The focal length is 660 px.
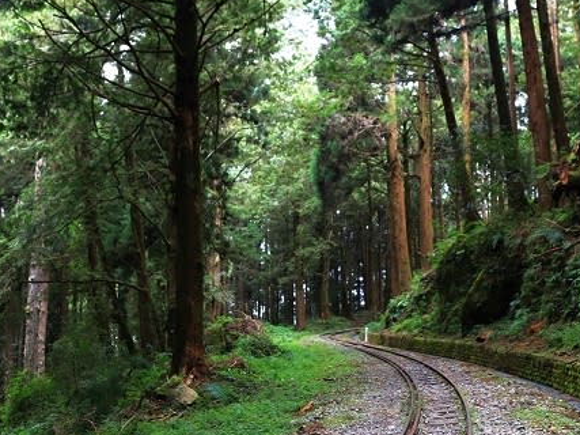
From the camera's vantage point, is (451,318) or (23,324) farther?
(23,324)

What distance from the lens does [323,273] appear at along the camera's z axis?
145 ft

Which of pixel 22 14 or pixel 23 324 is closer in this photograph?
pixel 22 14

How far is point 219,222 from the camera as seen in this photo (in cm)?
2152

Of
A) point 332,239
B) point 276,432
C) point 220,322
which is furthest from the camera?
point 332,239

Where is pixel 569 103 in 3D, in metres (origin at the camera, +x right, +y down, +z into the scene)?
(14.24, -5.78, 31.90)

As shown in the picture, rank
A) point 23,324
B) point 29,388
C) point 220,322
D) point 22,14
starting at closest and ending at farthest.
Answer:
point 22,14, point 29,388, point 220,322, point 23,324

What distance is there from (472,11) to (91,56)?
555 inches

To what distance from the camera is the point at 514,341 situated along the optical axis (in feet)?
47.2

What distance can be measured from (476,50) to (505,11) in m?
6.60

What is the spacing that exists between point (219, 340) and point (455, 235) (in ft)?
28.4

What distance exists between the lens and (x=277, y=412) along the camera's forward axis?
11.0 m

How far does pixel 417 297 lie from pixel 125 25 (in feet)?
53.6

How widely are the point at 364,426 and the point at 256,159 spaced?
47.4 feet

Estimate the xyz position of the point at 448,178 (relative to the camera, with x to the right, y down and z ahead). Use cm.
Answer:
(618, -150, 2499)

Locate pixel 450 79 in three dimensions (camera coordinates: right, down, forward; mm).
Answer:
(6746, -5806, 26963)

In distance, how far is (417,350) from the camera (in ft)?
66.8

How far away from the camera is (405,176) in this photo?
28.9m

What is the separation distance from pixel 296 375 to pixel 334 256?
1260 inches

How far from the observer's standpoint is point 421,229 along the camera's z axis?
2792cm

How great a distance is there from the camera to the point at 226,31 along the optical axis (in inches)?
551

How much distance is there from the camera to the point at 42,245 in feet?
46.9

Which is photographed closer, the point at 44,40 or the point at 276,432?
the point at 276,432
